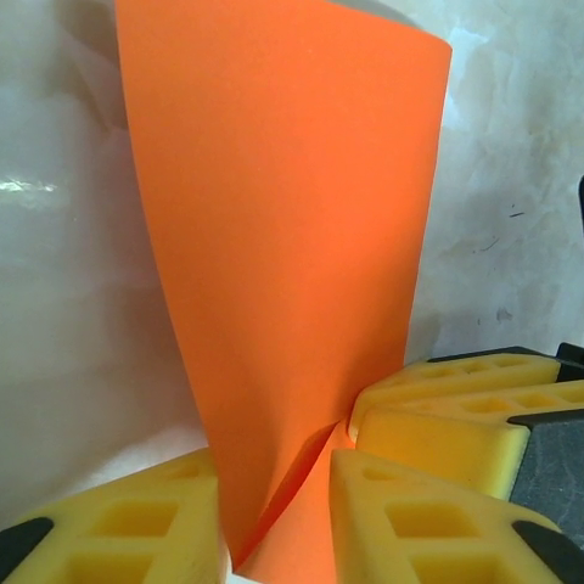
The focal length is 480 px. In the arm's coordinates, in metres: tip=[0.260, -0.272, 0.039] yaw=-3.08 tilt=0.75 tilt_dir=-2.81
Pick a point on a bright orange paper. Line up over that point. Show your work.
Bright orange paper: at (285, 118)
Where the gripper would land: (257, 452)
Error right in the picture ≈ 0.017 m
Error up in the picture ≈ 0.067 m
Picture right, in the arm's axes = (cos(yaw), sin(yaw)) = (cos(-3.08), sin(-3.08)) = (-0.998, -0.062)
Picture up, in the arm's axes = (-sin(yaw), cos(yaw)) = (0.062, -0.998)
Move = error right × picture right + error up × picture up = 0.017 × (-0.998, -0.062) + 0.067 × (0.062, -0.998) = (-0.013, -0.068) m
Goal = tip + move = (0.260, -0.272) + (-0.013, -0.068) = (0.247, -0.340) m
Distance to move = √((-0.013)² + (-0.068)²) = 0.069 m
Already lined up (within 0.02 m)? 0.069 ≥ 0.02, so no
